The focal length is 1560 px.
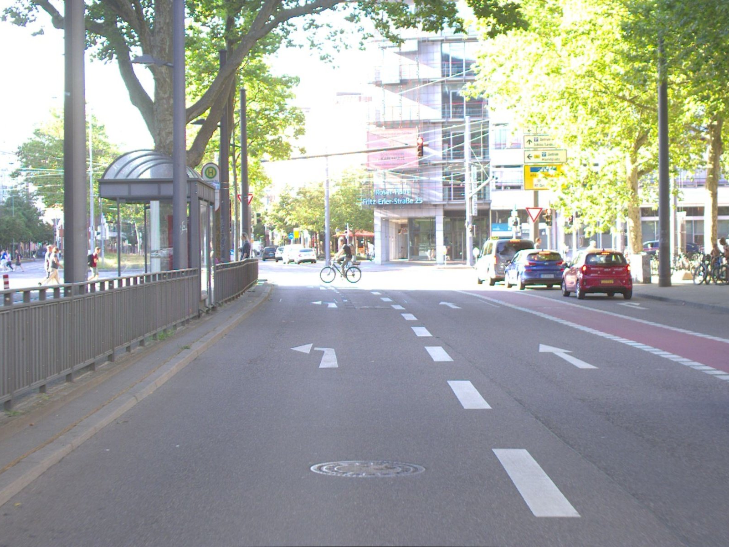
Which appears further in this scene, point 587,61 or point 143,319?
point 587,61

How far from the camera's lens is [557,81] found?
199 feet

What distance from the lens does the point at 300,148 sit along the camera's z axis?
57.0 m

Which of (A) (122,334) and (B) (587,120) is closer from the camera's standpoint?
(A) (122,334)

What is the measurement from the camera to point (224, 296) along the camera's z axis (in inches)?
1252

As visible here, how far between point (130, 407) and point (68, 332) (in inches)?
35.3

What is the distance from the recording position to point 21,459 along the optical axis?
34.4 feet

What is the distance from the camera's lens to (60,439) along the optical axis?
462 inches

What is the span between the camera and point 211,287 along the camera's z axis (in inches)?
1144

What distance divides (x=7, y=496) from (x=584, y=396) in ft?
27.6

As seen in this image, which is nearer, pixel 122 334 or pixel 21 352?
pixel 21 352

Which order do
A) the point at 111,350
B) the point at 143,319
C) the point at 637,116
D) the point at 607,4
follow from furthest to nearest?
the point at 637,116 → the point at 607,4 → the point at 143,319 → the point at 111,350

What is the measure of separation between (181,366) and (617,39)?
3884 centimetres

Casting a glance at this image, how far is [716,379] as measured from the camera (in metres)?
18.5

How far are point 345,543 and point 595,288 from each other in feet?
127

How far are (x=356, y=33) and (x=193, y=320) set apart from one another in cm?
2377

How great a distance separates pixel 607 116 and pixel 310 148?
15835 millimetres

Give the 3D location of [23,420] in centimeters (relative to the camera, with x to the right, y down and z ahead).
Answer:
(-263, 113, 1203)

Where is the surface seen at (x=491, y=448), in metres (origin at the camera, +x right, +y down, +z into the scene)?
(0.98, 1.34, 12.02)

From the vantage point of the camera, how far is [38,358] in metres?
13.0

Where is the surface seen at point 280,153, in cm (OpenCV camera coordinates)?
(-328, -465, 6091)

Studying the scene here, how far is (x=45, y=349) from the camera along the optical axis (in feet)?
43.5

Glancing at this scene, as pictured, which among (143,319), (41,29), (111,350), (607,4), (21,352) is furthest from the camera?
(607,4)
